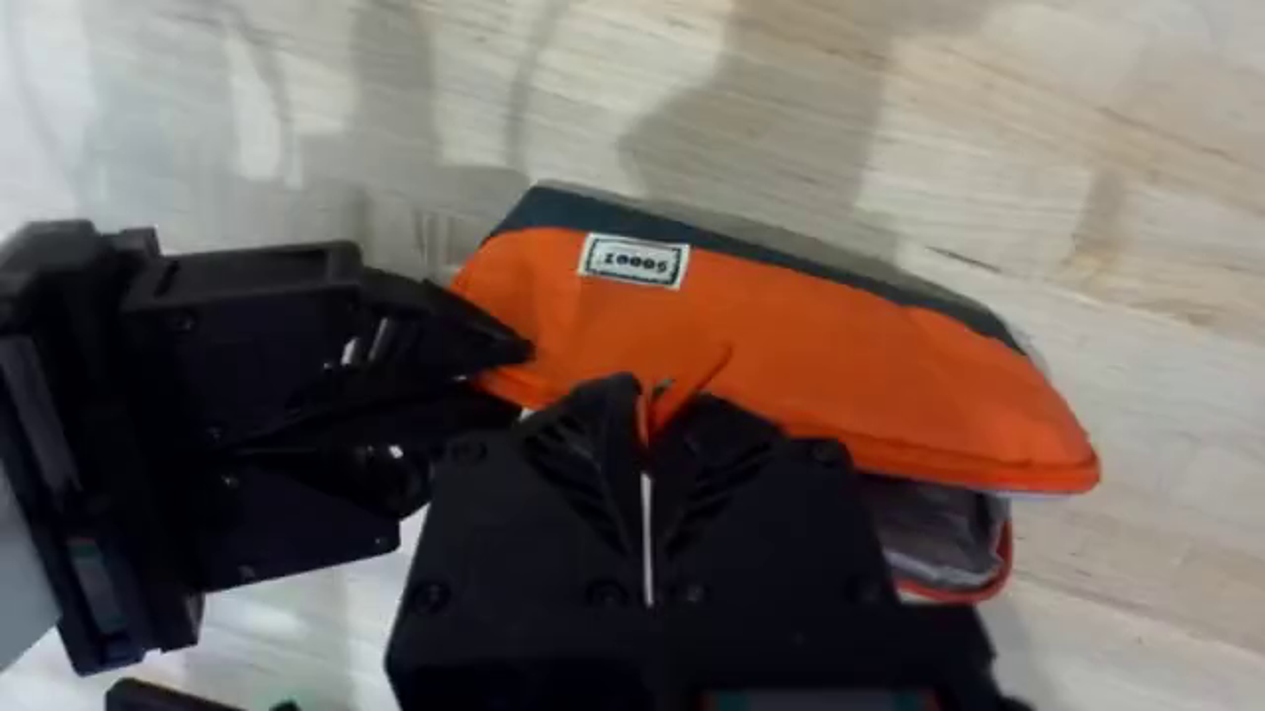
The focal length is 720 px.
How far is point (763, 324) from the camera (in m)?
0.239
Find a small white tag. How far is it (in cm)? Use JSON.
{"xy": [629, 259], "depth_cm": 25.6}
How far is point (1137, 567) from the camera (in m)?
0.331
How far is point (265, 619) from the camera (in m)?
0.404
